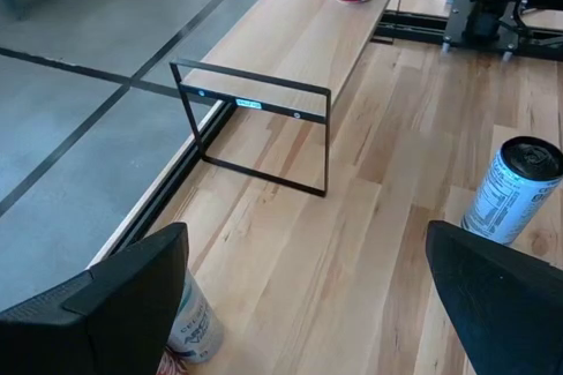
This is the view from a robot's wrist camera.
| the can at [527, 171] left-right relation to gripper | right |
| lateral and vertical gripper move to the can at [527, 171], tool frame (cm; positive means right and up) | (21.2, -5.2) |
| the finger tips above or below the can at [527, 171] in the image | below |
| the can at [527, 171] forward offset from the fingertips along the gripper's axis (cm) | 21.3 |
